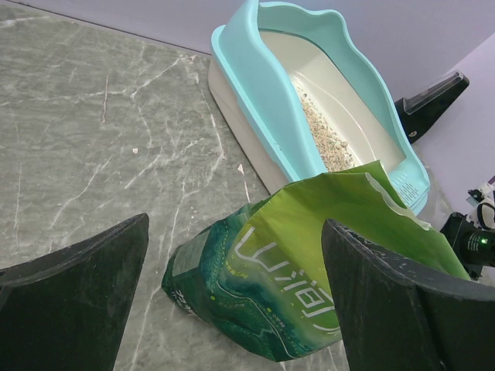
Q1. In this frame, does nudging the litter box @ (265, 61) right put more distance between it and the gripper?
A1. yes

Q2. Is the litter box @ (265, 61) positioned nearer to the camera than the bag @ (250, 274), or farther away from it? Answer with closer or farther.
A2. farther

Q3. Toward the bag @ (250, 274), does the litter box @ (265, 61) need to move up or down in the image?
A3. down

